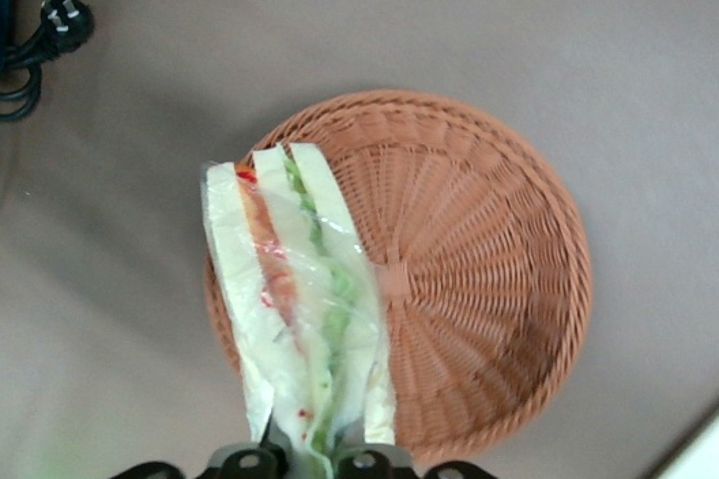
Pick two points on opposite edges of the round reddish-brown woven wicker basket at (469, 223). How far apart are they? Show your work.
True size ≈ 26.9 cm
Opposite edges: (372, 91), (532, 416)
Apparent size = √((532 − 372)² + (416 − 91)²) = 362 px
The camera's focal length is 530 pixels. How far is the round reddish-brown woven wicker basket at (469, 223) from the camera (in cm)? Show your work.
Distance = focal length × true size / apparent size = 530 × 26.9 / 362 = 39.4 cm
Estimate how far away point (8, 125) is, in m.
0.480
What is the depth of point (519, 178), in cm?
37.6
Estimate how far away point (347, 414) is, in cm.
13.5
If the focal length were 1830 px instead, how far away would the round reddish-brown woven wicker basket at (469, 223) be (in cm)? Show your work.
Distance = focal length × true size / apparent size = 1830 × 26.9 / 362 = 136.0 cm
